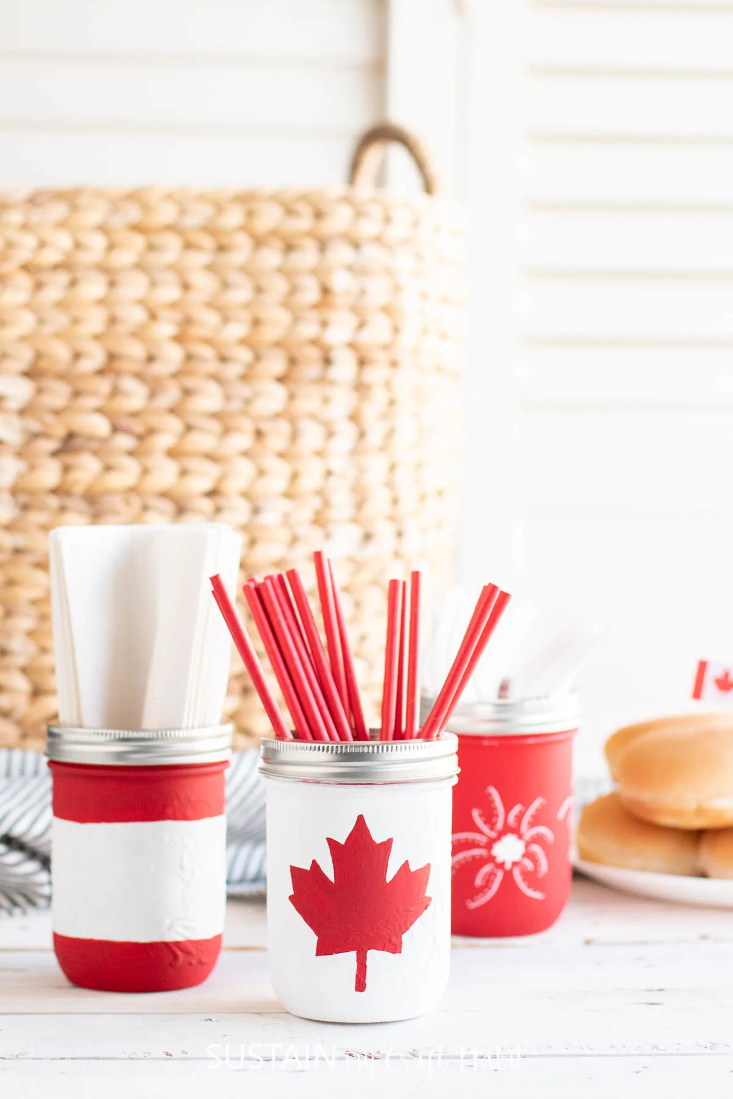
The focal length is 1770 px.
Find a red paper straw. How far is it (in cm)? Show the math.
Pixel: (349, 662)
Edge pixels: (328, 560), (361, 739)
Size in pixels = sqrt((361 - 328)^2 + (739 - 560)^2) = 182 px
Real size ≈ 8.5 cm
Distance from the camera = focal length * real size / size in pixels = 1770 * 8.5 / 182 = 82.7 cm
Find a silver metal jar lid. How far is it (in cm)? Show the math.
Pixel: (361, 761)
Edge pixels: (262, 761), (457, 761)
Size in pixels = 457 - 262 = 195 px
Real size ≈ 8.9 cm
Distance from the camera = focal length * real size / size in pixels = 1770 * 8.9 / 195 = 80.8 cm
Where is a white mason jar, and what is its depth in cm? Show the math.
Pixel: (360, 876)
Edge pixels: (360, 742), (360, 1021)
Size in pixels = 1021 - 742 = 279 px
Real size ≈ 12.8 cm
Distance from the camera = focal length * real size / size in pixels = 1770 * 12.8 / 279 = 81.2 cm
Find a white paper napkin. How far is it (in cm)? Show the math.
Pixel: (141, 624)
Edge pixels: (134, 728), (145, 525)
Size in pixels = sqrt((145 - 134)^2 + (728 - 525)^2) = 203 px
Real size ≈ 9.9 cm
Distance from the camera = focal length * real size / size in pixels = 1770 * 9.9 / 203 = 86.3 cm
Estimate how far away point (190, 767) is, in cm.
85.7
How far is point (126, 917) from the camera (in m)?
0.84
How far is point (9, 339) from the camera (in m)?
1.14
